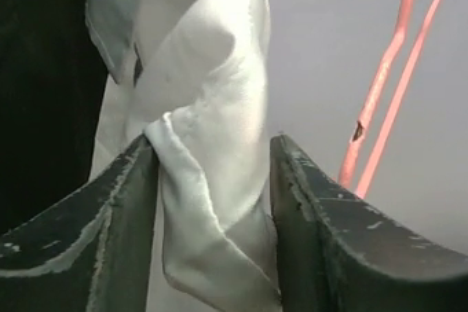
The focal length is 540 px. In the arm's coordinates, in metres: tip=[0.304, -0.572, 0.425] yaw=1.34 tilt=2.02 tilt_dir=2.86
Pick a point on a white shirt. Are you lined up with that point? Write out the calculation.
White shirt: pixel (171, 70)
Spot straight below the gripper: (214, 148)
Offset right in the image ≈ -0.010 m
Offset up in the image ≈ 0.007 m
Image right, in the arm's axes = (cos(yaw), sin(yaw)) = (cos(1.34), sin(1.34)) = (0.229, 0.973)
Image up, in the arm's axes = (-sin(yaw), cos(yaw)) = (-0.973, 0.229)
Move = offset right × image right + offset up × image up = -0.010 × (0.229, 0.973) + 0.007 × (-0.973, 0.229) = (-0.009, -0.008) m
Target = tip + move = (0.304, -0.572) + (-0.009, -0.008) = (0.295, -0.580) m
Distance to move = √((-0.009)² + (-0.008)²) = 0.012 m
Lined up (within 0.02 m)? 0.012 < 0.02, so yes
